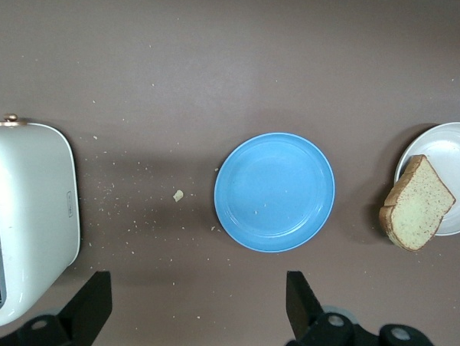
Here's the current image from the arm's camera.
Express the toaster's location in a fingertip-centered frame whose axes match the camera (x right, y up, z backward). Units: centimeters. (-19.9, 2.9, -15.5)
